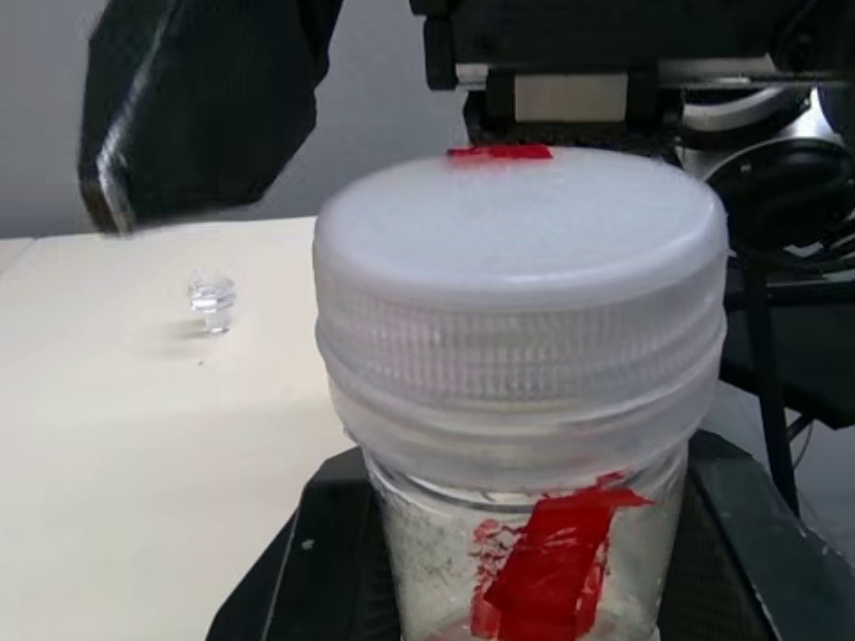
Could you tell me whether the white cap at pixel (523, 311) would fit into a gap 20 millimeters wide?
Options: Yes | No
No
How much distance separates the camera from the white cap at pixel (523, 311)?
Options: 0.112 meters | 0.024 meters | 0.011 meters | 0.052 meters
0.052 meters
